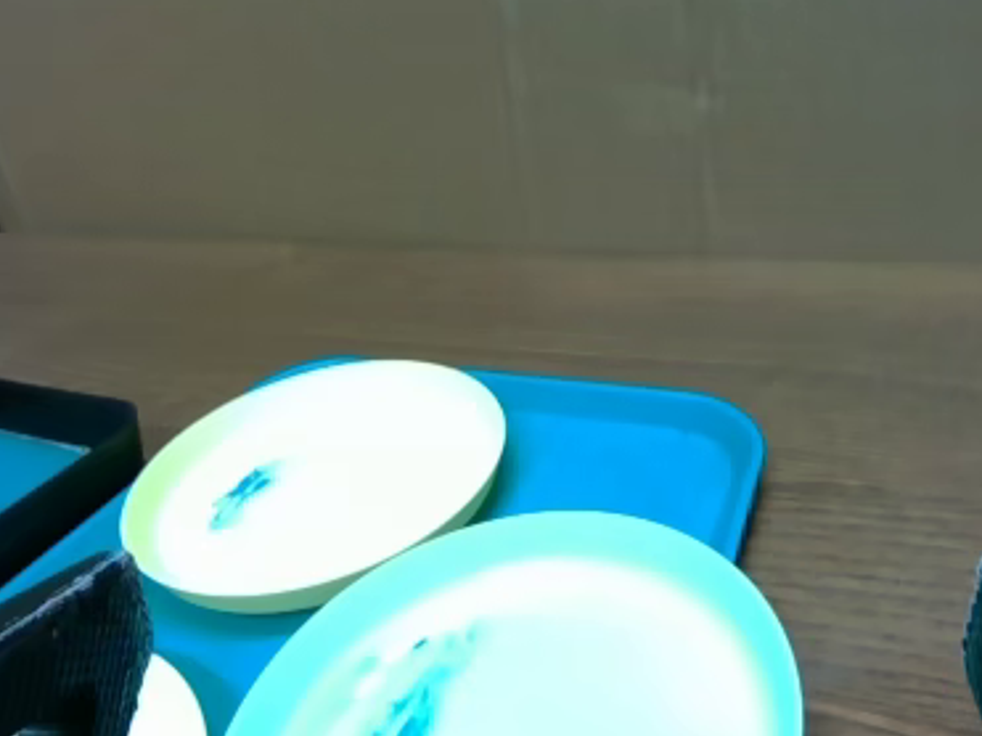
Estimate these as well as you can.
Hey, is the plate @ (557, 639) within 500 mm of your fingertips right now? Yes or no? yes
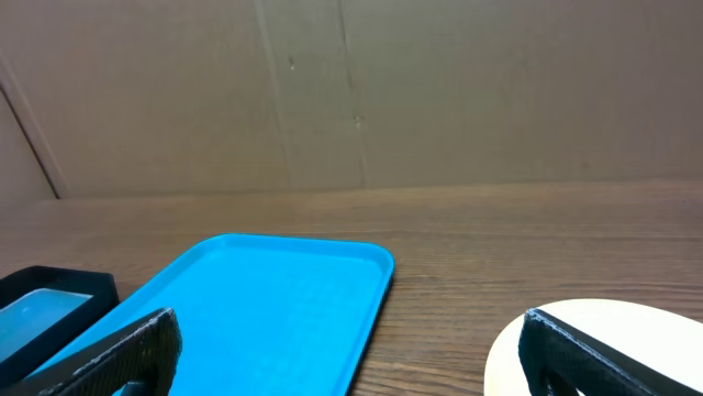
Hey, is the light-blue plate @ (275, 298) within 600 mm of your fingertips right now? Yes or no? yes
